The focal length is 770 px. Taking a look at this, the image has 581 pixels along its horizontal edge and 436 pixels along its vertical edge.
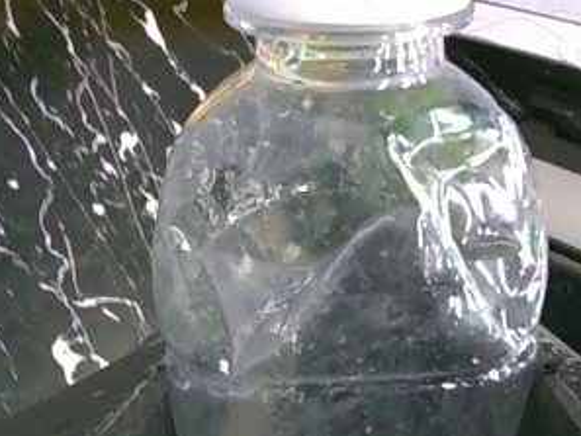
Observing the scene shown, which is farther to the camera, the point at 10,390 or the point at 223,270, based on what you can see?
the point at 10,390

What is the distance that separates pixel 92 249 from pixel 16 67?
12.0 cm

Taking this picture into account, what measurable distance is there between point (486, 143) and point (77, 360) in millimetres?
355

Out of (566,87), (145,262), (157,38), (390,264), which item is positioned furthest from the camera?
(157,38)

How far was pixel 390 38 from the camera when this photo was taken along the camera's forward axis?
9.1 centimetres

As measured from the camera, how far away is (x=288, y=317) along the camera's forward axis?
9.3 cm

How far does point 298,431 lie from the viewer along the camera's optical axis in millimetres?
97

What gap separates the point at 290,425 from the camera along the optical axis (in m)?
0.10

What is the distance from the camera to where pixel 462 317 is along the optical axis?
3.73 inches

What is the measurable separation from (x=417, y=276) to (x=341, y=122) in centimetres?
2.1

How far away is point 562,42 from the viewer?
0.461 feet

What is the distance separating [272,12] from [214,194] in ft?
0.08

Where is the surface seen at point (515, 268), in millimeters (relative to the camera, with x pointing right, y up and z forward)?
(30, -7, 98)

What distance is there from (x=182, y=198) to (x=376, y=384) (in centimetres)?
3.4

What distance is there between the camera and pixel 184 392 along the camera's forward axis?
0.337 ft

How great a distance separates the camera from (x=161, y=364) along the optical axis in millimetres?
110

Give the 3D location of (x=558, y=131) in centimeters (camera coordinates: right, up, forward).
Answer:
(5.7, 1.8, 15.8)

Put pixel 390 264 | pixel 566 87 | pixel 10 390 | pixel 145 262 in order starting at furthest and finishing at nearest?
pixel 145 262 → pixel 10 390 → pixel 566 87 → pixel 390 264

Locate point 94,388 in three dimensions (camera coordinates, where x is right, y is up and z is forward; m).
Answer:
(-0.025, -0.022, 0.102)

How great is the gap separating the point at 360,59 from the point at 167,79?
1.510 feet

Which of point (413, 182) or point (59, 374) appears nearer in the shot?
point (413, 182)

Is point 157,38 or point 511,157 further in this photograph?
point 157,38

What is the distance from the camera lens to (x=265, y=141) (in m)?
0.09
